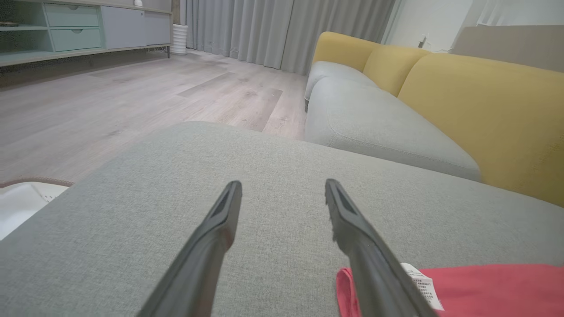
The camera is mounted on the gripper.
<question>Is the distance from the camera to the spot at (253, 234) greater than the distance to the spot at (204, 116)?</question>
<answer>no</answer>
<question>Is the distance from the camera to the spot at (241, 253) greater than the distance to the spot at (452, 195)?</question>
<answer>no</answer>
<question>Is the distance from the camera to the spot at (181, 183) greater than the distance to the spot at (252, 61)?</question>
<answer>no</answer>
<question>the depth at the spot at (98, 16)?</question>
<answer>163 cm</answer>
